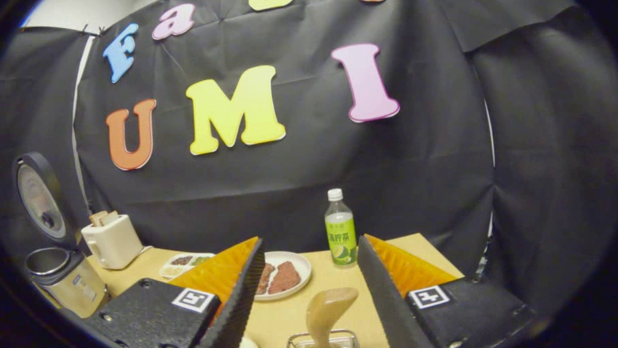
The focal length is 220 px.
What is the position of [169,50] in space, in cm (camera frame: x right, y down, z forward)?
(-62.2, -59.5, 67.5)

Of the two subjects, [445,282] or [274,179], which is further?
[274,179]

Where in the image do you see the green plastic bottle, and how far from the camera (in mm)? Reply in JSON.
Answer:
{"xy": [340, 236], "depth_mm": 478}

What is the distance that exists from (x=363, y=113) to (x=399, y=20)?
1.530 ft

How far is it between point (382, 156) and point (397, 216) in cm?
24.3

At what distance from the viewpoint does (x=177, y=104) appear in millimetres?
699

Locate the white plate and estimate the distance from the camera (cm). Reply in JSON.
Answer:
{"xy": [304, 273], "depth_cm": 45.7}

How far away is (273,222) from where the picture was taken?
728mm

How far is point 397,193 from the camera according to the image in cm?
69.9

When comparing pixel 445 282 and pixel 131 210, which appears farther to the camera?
pixel 131 210

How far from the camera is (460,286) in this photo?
6.7 cm

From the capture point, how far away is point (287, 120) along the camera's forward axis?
69.4 centimetres

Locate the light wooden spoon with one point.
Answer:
(328, 314)

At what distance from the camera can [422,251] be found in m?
0.466

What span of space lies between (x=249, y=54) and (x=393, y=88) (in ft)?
1.759

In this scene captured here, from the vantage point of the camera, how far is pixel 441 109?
2.071 feet

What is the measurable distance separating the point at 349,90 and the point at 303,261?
1.931 feet

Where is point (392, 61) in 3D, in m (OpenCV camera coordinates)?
(0.293, -0.428, 0.626)

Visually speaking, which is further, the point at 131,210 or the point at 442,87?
the point at 131,210

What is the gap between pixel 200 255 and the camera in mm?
579
